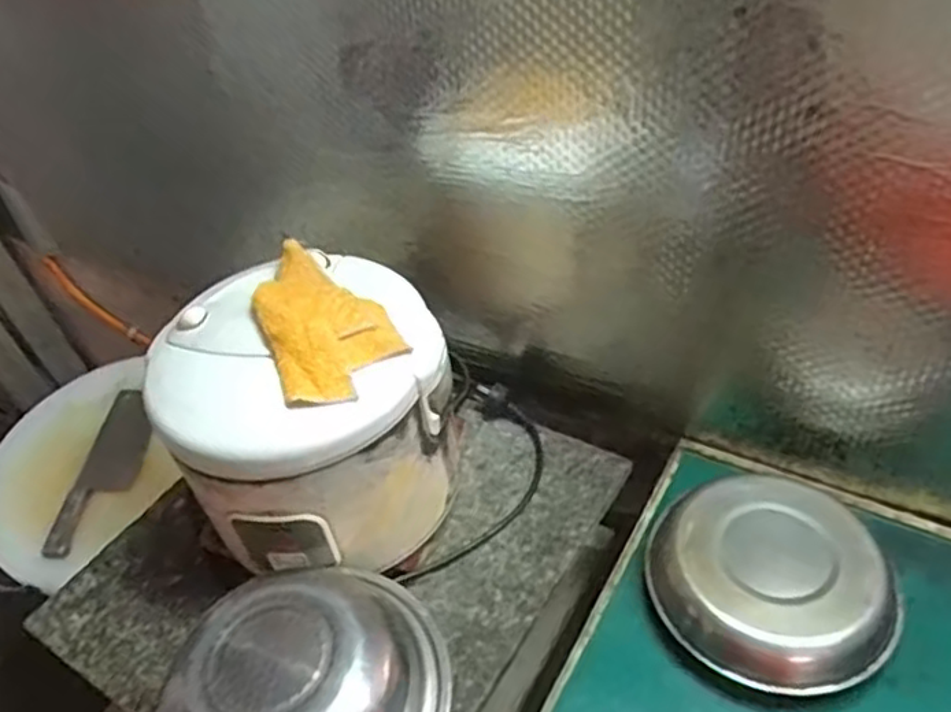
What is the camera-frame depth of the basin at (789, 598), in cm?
67.2
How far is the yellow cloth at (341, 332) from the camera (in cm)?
67.2
